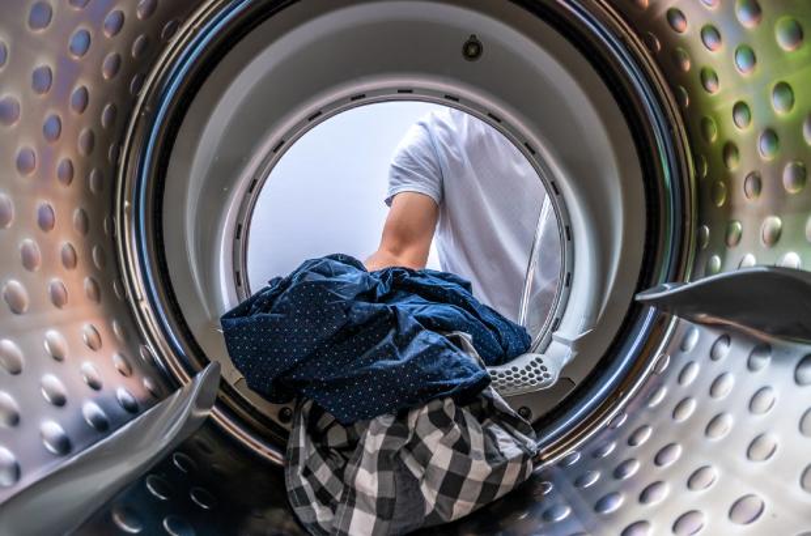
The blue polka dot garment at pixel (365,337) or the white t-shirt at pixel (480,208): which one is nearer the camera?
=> The blue polka dot garment, it seems.
